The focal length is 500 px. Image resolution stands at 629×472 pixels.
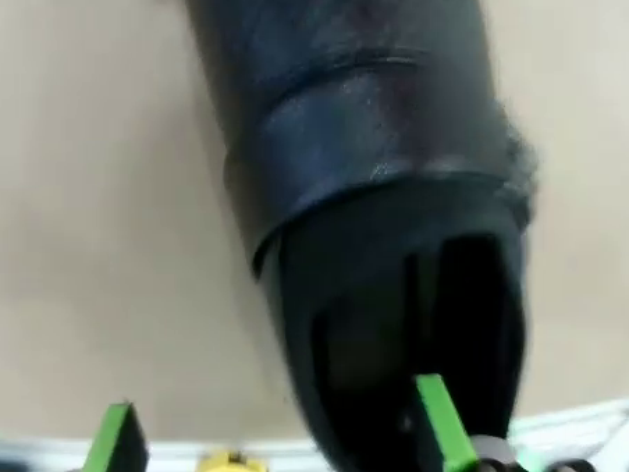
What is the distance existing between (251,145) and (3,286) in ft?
0.441

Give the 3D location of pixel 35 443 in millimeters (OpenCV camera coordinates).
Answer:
(-253, 190, 387)

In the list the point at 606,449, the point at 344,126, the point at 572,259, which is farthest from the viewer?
the point at 606,449

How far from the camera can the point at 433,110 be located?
10.7 cm

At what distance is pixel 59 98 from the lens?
0.154m

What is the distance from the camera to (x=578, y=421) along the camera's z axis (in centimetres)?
50.4

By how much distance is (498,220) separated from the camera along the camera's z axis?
0.110 meters

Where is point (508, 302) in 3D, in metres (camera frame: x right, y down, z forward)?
(0.051, 0.017, 0.126)

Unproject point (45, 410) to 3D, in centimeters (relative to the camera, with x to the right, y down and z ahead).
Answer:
(-12.7, 8.2, 20.7)

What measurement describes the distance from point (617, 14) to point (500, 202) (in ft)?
0.461

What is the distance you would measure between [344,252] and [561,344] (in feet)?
0.662

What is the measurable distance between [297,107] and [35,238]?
125 mm

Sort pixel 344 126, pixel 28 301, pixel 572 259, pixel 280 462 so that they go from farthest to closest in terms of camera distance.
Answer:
pixel 280 462
pixel 572 259
pixel 28 301
pixel 344 126

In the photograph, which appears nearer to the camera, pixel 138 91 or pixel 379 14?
pixel 379 14

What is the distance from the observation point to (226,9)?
0.117 metres

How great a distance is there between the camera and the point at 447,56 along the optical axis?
114mm

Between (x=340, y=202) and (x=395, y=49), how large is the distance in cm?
3.8

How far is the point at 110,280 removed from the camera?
0.612 ft

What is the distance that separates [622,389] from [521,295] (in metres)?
0.237

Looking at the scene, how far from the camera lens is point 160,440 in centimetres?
22.7

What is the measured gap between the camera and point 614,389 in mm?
282

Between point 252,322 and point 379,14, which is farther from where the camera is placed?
point 252,322

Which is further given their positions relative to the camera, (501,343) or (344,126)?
(501,343)
